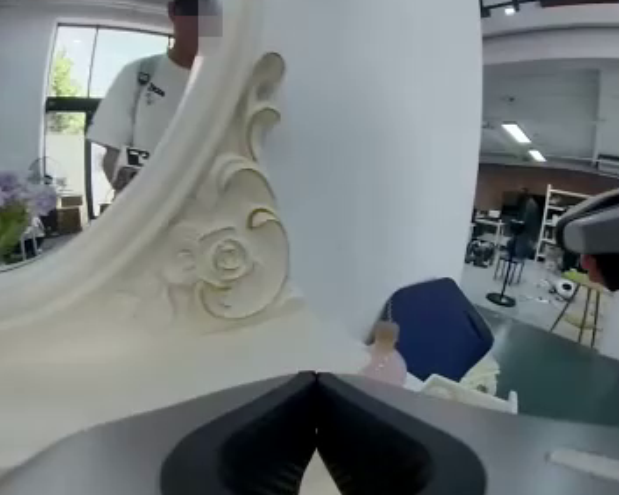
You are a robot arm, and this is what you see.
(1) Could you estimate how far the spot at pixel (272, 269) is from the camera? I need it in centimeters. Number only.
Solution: 31.9
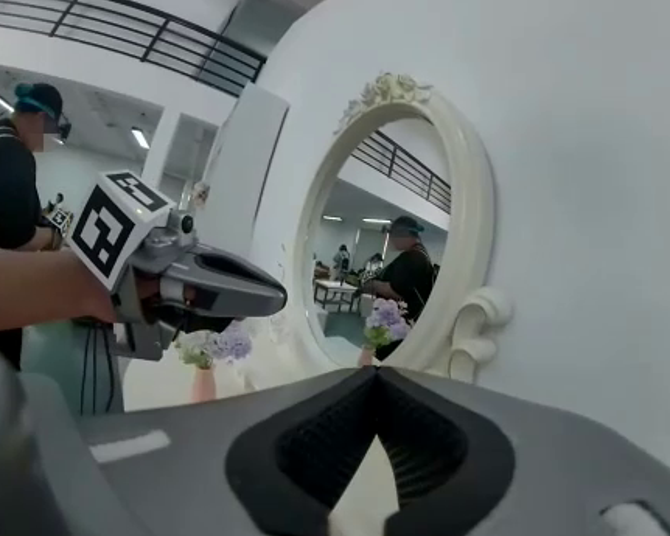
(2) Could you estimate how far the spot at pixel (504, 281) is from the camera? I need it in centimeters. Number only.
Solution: 25.9
